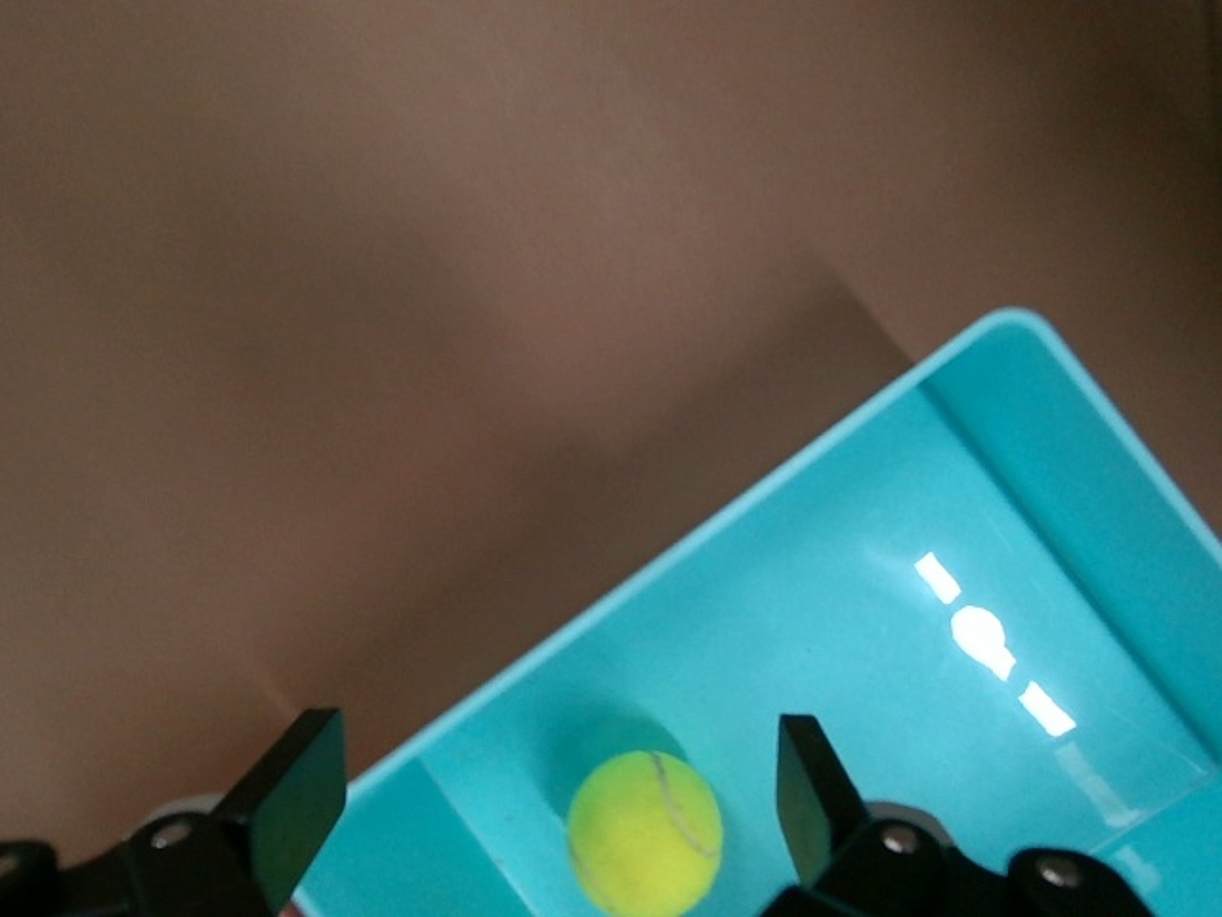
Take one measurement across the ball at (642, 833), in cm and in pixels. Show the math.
True size ≈ 6.3 cm
Opposite edges: (568, 833), (724, 833)
Size in pixels = 724 - 568 = 156 px
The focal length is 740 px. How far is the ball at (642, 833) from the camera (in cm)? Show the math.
Distance = focal length · true size / size in pixels = 740 · 6.3 / 156 = 29.9 cm
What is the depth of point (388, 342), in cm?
34.0
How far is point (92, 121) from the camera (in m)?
0.349
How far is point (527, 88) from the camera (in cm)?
32.7
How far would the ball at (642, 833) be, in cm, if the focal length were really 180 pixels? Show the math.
Distance = focal length · true size / size in pixels = 180 · 6.3 / 156 = 7.3 cm
